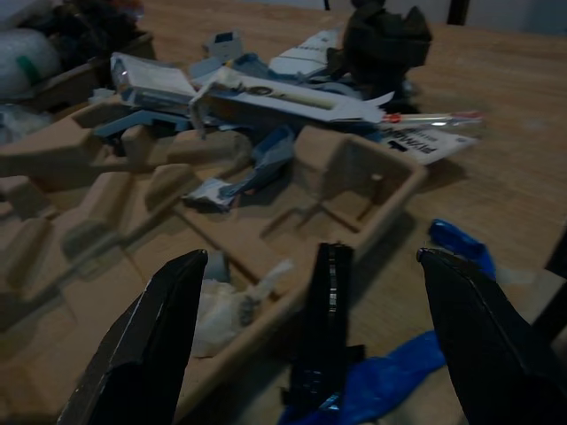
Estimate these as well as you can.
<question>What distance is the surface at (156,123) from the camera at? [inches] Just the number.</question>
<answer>11.7</answer>
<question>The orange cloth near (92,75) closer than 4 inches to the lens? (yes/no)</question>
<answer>not found</answer>
